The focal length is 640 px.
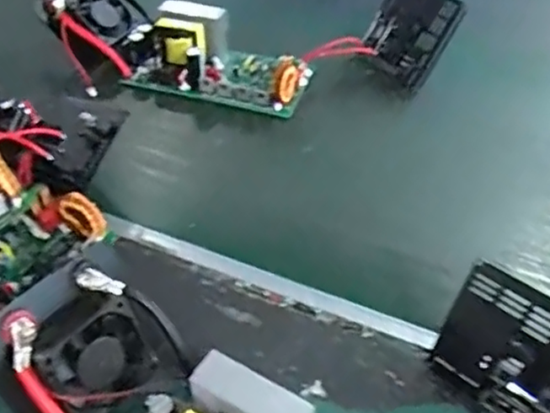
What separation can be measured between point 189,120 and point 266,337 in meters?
0.26

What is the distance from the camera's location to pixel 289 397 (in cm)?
35.8

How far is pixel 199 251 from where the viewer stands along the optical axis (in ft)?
1.72

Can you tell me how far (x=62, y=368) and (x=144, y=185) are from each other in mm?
291

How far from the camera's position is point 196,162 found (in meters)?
0.63

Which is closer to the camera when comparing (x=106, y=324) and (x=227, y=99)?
(x=106, y=324)

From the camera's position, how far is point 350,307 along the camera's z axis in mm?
475

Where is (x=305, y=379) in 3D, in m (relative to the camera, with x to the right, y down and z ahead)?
(0.020, 0.115, 0.422)

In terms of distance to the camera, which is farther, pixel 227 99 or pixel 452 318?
pixel 227 99

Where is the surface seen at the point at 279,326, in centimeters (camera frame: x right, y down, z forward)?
(0.3, 8.6, 45.6)

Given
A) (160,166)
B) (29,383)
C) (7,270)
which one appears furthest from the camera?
(160,166)

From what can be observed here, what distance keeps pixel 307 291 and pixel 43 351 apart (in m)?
0.20

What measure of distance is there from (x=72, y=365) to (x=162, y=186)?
0.29 meters

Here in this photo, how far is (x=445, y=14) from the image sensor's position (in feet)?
2.13

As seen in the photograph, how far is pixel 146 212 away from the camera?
64.0 cm

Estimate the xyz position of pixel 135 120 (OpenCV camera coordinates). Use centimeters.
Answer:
(-13.8, -8.5, 63.0)

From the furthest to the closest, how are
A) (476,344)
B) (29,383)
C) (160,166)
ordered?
1. (160,166)
2. (476,344)
3. (29,383)

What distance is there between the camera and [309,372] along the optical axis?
0.43 metres

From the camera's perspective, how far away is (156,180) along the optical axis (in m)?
0.63

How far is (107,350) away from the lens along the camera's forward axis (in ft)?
1.23

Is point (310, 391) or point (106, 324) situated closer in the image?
point (106, 324)

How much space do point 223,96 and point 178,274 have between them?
217 millimetres

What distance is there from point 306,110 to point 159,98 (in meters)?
0.15
